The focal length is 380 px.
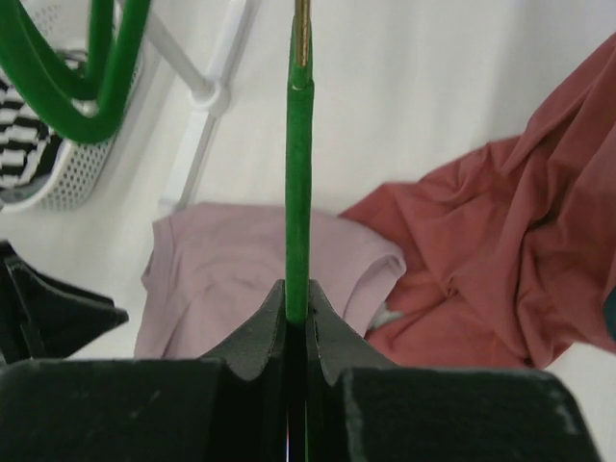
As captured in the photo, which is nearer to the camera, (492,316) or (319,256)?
(492,316)

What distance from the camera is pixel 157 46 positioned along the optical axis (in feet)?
1.462

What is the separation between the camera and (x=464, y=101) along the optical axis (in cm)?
47.7

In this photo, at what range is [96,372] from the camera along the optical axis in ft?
0.110

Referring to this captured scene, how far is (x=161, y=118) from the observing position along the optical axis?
1.937ft

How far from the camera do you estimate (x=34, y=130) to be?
1.754 ft

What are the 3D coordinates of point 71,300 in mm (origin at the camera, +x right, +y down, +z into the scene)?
(-215, 61, 340)

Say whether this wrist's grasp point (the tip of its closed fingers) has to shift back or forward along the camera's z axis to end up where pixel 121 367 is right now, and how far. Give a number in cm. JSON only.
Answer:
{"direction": "back", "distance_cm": 11.5}

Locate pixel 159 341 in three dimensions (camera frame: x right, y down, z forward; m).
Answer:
(-0.187, 0.135, 0.472)

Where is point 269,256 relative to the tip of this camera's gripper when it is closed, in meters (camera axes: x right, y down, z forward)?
(-0.042, 0.006, 0.293)

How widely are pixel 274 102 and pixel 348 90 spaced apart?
0.108m

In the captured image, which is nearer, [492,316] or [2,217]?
[492,316]

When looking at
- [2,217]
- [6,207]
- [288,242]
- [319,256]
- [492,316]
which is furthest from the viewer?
[2,217]

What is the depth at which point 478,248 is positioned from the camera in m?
0.379

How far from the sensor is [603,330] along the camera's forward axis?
28.2cm

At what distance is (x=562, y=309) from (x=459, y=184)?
6.61 inches

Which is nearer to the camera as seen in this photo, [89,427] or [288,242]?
[89,427]

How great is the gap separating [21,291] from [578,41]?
0.656m

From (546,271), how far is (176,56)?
18.68 inches

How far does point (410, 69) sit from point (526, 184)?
0.248m

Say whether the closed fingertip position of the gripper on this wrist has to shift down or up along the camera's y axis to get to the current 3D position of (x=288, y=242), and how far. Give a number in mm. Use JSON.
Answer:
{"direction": "up", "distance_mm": 18}

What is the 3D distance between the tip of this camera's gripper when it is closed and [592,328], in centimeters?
27.3

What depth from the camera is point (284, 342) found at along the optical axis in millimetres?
87

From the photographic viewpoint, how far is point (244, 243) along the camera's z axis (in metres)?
0.455

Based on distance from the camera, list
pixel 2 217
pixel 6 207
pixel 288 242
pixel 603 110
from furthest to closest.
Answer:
pixel 2 217 → pixel 6 207 → pixel 603 110 → pixel 288 242

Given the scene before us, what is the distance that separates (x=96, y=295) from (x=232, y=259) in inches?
5.90

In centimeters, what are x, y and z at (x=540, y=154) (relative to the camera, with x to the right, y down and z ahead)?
(21.3, -7.3, 34.1)
